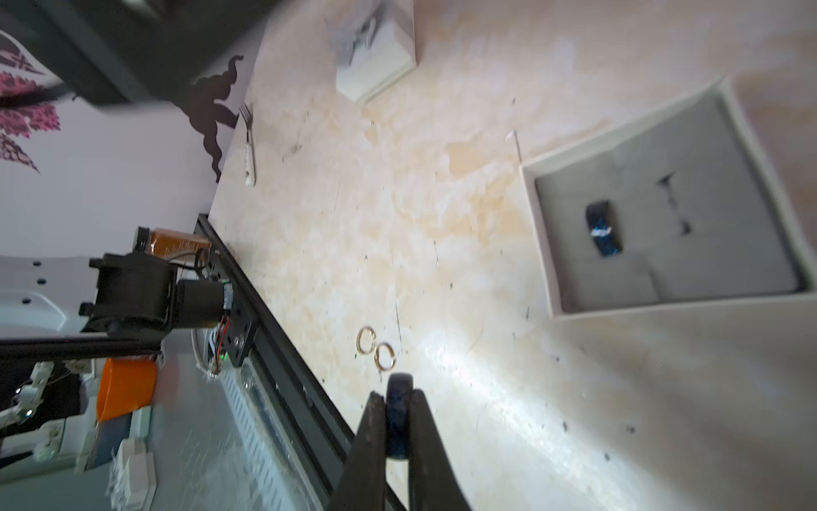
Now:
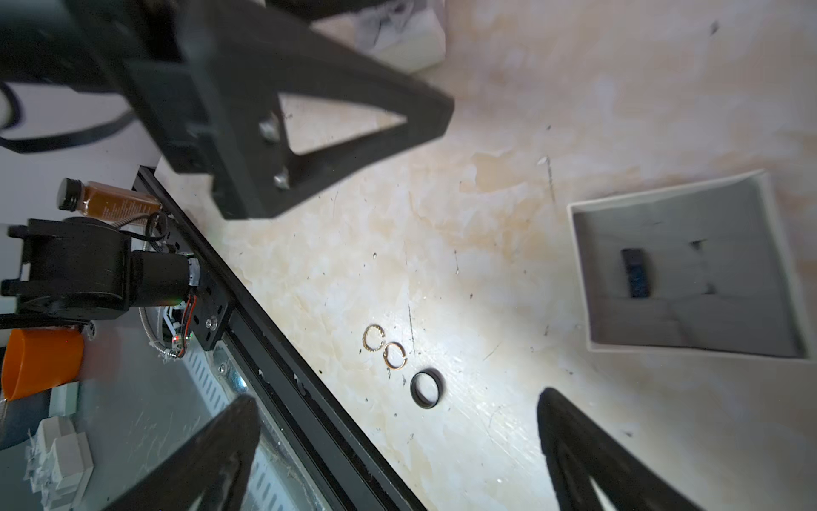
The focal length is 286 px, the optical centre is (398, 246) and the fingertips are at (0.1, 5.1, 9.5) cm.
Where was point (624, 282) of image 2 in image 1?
[591, 241]
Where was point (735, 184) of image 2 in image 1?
[699, 101]
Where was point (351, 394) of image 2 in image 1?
[348, 402]
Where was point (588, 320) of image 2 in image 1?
[551, 288]
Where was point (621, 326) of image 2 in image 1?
[591, 291]
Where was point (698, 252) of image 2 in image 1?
[668, 189]
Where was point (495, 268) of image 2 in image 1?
[472, 252]
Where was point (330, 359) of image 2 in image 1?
[331, 366]
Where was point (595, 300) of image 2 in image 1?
[561, 266]
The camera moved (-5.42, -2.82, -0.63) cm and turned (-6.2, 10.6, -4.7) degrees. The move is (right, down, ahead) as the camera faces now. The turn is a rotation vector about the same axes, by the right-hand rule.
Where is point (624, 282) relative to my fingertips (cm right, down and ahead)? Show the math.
In image 1: (591, 241)
Lens distortion: small
Without the rotation = (591, 241) rotated by (6.2, -10.6, 4.7) degrees = (524, 224)
Parallax in x = 524 − 624 = -100 px
Pixels from centre = 524 − 398 = 126 px
Depth = (focal length × move right − pixels from centre × move ahead) / parallax = (286 × (-5.42) − 126 × (-0.63)) / (-100) = (-1550.12 − (-79.38)) / (-100) = -1470.74 / (-100) = 14.7 cm
Right of the camera = (x − centre x) × depth / focal length = (624 − 398) × 14.7 / 286 = 11.6 cm
Down from the camera = (y − centre y) × depth / focal length = (282 − 246) × 14.7 / 286 = 1.9 cm
Offset = (right, down, depth) − fingertips = (11.6, 1.9, 14.7) − (0.1, 5.1, 9.5) = (11.5, -3.2, 5.2) cm
Between the fingers? no
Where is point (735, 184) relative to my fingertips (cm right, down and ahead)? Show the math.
In image 1: (699, 101)
Lens distortion: small
Without the rotation = (699, 101) rotated by (6.2, -10.6, 4.7) degrees = (627, 108)
Parallax in x = 627 − 735 = -108 px
Pixels from centre = 627 − 398 = 229 px
Depth = (focal length × move right − pixels from centre × move ahead) / parallax = (286 × (-5.42) − 229 × (-0.63)) / (-108) = (-1550.12 − (-144.27)) / (-108) = -1405.85 / (-108) = 13.0 cm
Right of the camera ≈ 15.4 cm
Down from the camera ≈ -2.6 cm
Offset = (right, down, depth) − fingertips = (15.4, -2.6, 13.0) − (0.1, 5.1, 9.5) = (15.3, -7.7, 3.5) cm
Between the fingers? no
